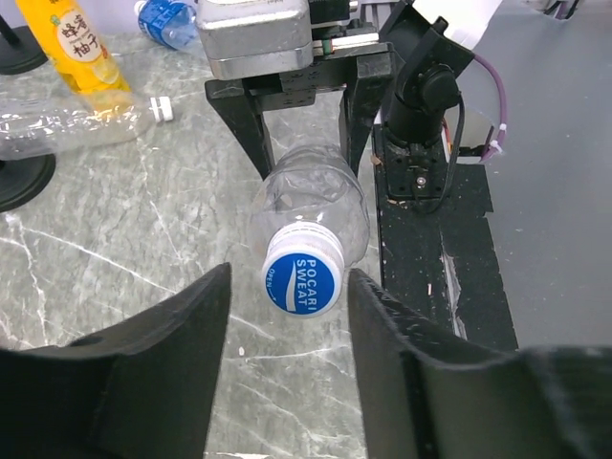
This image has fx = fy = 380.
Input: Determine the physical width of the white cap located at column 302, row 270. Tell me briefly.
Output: Around 27 millimeters across.
